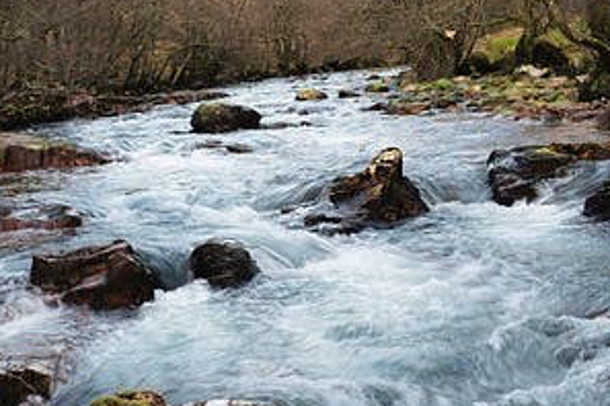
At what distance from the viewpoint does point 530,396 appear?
5.80 meters

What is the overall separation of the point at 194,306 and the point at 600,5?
622 inches

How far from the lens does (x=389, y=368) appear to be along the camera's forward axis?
636 cm

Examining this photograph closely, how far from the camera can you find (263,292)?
8454 millimetres

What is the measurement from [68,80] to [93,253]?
23.5 metres

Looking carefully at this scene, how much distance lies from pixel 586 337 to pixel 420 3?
1069 inches

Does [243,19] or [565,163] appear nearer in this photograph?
[565,163]

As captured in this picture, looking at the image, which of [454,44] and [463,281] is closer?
[463,281]

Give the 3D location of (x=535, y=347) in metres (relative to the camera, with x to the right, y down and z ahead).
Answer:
(1.89, 1.21, 6.65)

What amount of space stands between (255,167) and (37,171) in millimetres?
4346

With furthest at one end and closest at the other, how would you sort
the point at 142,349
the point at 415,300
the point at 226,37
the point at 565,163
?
the point at 226,37
the point at 565,163
the point at 415,300
the point at 142,349

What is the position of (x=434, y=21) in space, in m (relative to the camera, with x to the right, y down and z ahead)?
(4.53, -6.39, 29.47)

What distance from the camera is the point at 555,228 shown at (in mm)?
10187

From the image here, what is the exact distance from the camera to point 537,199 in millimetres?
11437

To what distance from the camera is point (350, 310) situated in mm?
7812

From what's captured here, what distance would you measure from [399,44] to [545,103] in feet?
59.5

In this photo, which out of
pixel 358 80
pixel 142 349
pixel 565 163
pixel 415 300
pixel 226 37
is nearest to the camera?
pixel 142 349

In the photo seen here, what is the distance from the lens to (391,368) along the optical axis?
251 inches

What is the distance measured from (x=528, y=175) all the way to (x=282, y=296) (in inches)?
206

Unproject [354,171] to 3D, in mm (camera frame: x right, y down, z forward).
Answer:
(772, -492, 12983)

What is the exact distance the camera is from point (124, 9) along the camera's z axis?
108ft

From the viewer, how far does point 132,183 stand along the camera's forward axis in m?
14.1

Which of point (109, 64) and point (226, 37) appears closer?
point (109, 64)
